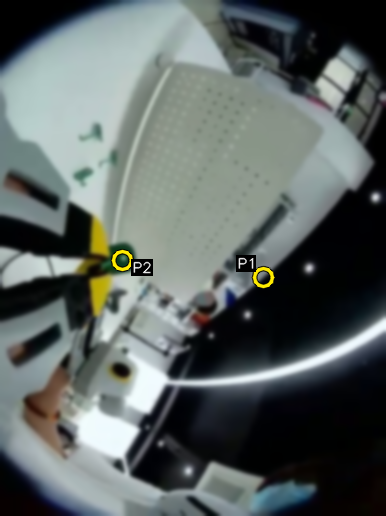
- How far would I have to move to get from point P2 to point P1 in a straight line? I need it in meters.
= 3.77
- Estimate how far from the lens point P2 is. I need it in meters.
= 0.12
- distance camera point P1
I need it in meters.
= 3.47
